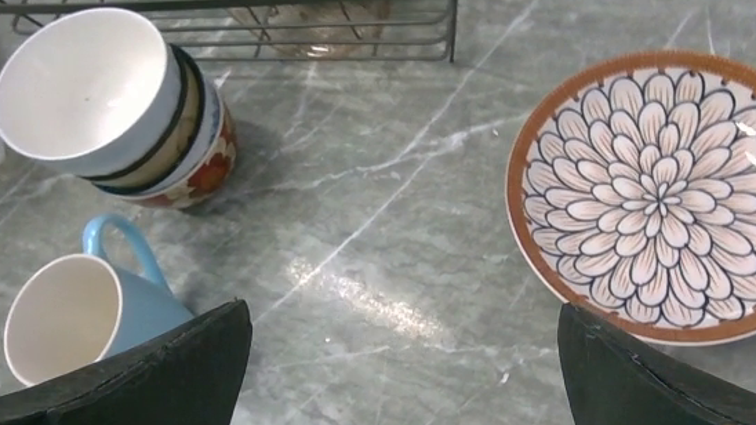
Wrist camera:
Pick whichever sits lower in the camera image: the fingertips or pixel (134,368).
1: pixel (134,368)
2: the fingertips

1

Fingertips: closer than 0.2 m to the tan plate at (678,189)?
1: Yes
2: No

2

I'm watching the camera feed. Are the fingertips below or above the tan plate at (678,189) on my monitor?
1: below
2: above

1

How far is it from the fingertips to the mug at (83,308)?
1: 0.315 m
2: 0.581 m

1

